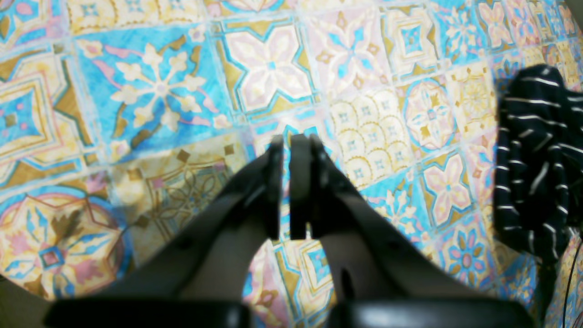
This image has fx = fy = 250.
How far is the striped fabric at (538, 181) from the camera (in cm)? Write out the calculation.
Actual size ≈ 27.3 cm
Edge pixels: (534, 255), (545, 64)
Size in pixels = √((545 - 534)² + (255 - 64)²) = 191 px
Distance = focal length · actual size / size in pixels = 250 · 27.3 / 191 = 35.7 cm
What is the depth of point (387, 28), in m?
0.27
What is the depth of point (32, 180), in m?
0.15
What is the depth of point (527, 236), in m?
0.32
